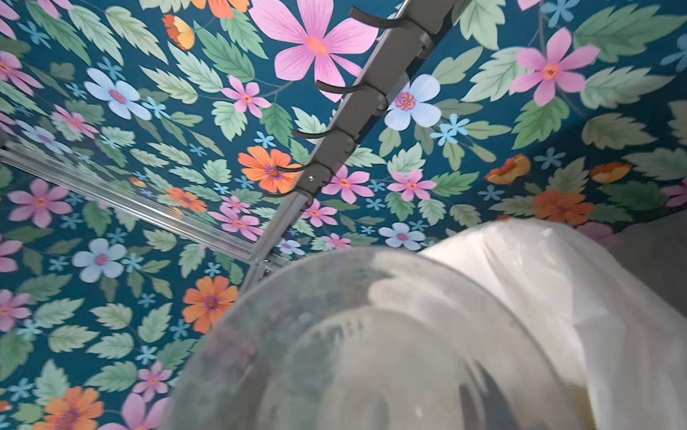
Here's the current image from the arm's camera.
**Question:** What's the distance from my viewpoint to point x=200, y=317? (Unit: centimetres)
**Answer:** 74.1 centimetres

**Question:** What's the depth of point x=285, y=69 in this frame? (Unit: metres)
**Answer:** 0.373 metres

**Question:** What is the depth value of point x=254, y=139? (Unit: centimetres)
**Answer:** 48.4 centimetres

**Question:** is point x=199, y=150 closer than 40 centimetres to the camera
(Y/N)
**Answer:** N

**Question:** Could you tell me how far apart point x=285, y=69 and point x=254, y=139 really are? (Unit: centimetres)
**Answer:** 13.9 centimetres

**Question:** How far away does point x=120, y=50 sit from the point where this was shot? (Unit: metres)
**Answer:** 0.420 metres

